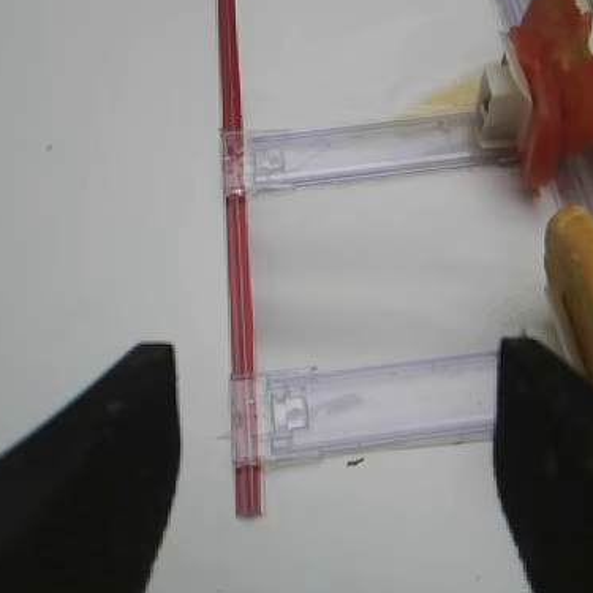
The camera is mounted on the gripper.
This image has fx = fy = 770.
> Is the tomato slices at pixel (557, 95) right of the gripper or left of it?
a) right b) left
a
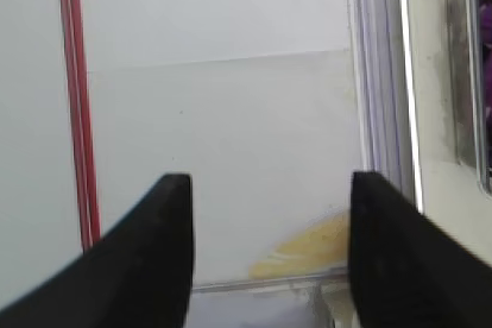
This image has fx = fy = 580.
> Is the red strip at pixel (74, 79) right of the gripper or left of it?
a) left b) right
a
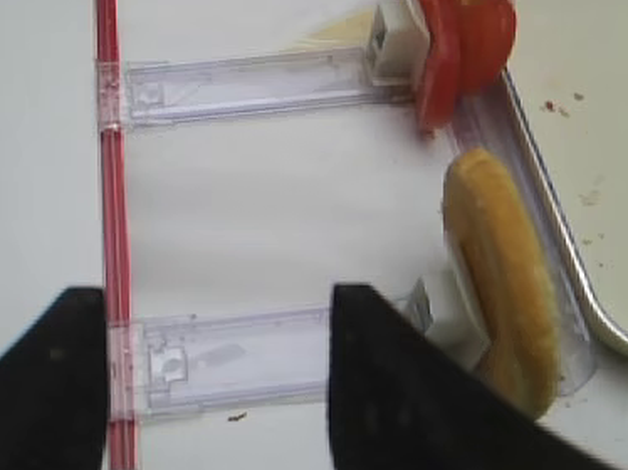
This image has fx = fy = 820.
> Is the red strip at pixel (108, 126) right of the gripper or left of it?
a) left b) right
a
